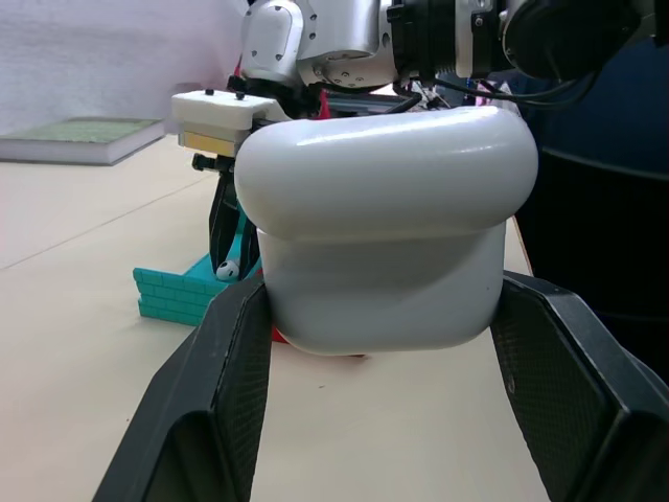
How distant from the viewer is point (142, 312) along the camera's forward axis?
0.886 ft

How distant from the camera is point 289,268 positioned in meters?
0.084

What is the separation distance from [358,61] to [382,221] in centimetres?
23.7

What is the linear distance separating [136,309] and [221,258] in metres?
0.065

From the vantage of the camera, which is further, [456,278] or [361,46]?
[361,46]

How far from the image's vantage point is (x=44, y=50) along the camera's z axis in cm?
72.4

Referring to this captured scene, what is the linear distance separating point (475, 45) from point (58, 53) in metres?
0.801

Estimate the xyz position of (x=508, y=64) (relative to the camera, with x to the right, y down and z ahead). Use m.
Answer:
(0.113, -0.122, 0.264)

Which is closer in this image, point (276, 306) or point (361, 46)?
point (276, 306)

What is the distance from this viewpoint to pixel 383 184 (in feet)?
0.225

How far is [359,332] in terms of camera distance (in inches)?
3.42

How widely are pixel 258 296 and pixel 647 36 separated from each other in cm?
26.9

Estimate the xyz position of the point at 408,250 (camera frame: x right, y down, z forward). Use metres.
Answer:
(0.014, 0.000, 0.080)

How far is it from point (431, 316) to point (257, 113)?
19.7cm

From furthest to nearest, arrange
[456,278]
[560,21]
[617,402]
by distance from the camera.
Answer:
[560,21], [456,278], [617,402]

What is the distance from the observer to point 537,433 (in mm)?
72

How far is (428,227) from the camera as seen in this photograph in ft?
0.239

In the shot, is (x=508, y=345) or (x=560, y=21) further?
(x=560, y=21)

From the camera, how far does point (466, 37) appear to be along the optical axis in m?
0.257

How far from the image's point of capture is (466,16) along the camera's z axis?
251 millimetres

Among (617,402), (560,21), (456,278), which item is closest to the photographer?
(617,402)

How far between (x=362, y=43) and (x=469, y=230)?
0.227 meters

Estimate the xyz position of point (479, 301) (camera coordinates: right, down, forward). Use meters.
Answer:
(0.029, 0.010, 0.083)
